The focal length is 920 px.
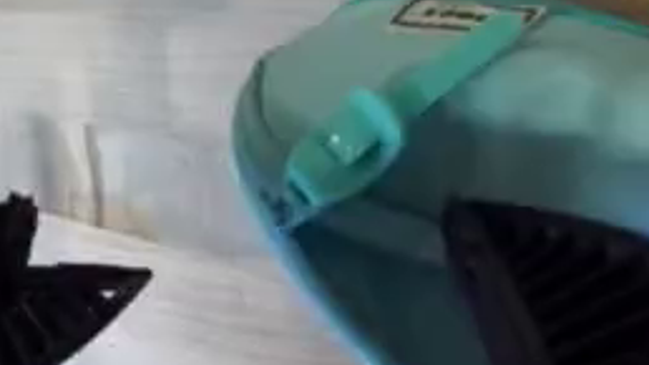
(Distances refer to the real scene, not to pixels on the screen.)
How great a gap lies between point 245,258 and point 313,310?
0.110ft

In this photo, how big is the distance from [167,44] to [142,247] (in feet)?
0.29

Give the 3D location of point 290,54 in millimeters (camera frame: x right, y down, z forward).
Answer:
(-9, -34, 241)

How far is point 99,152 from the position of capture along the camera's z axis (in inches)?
15.06

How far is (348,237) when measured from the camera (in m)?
0.22

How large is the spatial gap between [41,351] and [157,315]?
0.461ft

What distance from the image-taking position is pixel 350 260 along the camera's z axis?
214 mm

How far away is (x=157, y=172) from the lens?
36.7cm

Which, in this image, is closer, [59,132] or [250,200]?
[250,200]

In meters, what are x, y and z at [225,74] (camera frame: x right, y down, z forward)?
(-0.037, -0.040, 0.335)

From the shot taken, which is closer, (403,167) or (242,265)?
(403,167)

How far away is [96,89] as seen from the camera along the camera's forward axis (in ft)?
1.23

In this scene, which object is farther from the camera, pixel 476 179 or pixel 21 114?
pixel 21 114

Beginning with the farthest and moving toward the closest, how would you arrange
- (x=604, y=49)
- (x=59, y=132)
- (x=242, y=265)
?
(x=59, y=132) → (x=242, y=265) → (x=604, y=49)

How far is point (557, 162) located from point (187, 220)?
18.7cm

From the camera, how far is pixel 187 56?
34.3cm

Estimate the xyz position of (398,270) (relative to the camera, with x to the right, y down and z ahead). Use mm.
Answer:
(16, 20, 214)

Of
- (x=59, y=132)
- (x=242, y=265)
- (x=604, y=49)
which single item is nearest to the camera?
(x=604, y=49)

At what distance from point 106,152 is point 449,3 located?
0.19 metres

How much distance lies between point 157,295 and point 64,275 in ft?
0.44

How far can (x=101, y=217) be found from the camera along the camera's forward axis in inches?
15.40

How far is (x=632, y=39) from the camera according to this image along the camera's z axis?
0.21 m

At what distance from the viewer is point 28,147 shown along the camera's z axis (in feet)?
1.34
